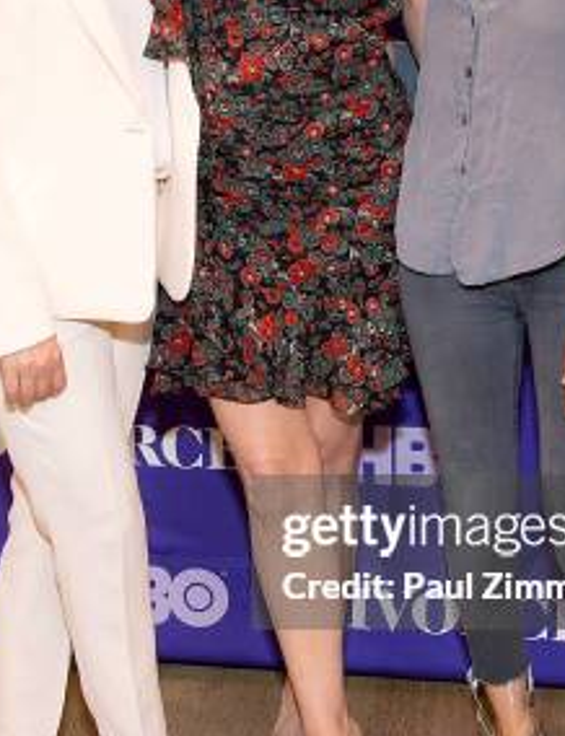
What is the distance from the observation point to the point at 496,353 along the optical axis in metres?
2.37

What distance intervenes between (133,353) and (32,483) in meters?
0.24

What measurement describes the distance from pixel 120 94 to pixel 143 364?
45 centimetres

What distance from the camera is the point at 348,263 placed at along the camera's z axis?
2419 millimetres

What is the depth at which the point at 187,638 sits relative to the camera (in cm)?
317

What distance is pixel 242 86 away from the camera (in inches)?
91.5

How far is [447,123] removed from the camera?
228cm

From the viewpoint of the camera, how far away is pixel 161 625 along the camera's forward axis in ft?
10.4

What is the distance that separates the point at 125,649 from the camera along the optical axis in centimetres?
247

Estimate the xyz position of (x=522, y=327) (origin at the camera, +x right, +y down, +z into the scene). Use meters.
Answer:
(0.35, -0.06, 2.40)

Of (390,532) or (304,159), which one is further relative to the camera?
(390,532)

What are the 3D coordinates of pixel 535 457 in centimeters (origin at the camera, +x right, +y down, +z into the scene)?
(44, 16, 292)

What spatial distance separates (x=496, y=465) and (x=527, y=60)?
0.62 meters

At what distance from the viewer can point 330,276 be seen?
2.42m

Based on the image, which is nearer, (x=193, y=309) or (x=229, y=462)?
(x=193, y=309)

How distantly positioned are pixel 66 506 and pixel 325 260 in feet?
1.68

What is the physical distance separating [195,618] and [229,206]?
1.04m

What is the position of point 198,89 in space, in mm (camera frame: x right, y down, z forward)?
(-120, -396, 2348)

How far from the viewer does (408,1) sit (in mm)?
2404

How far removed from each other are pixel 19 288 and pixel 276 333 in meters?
0.42
